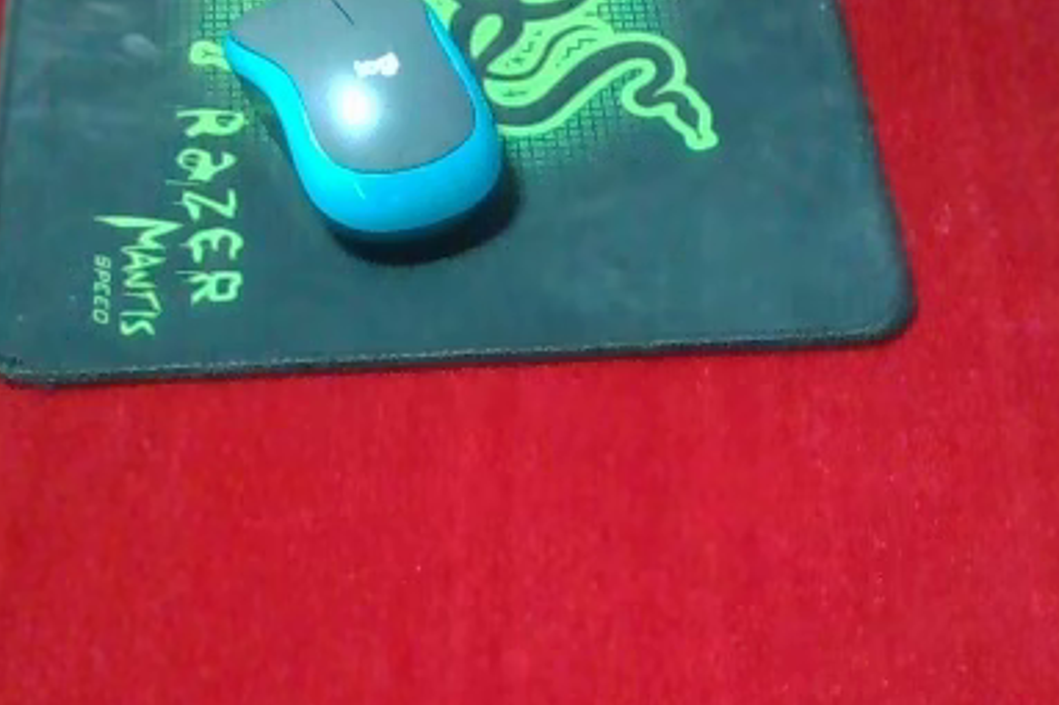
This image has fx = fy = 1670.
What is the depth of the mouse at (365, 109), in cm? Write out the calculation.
Actual span ≈ 5.4 cm
Opposite edges: (291, 153), (463, 52)
Span in pixels = √((463 - 291)² + (153 - 52)²) = 199 px
Depth = focal length · actual span / span in pixels = 1670 · 5.4 / 199 = 45.3 cm
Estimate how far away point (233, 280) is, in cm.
44.2
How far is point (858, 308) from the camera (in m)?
0.448
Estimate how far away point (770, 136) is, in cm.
48.0
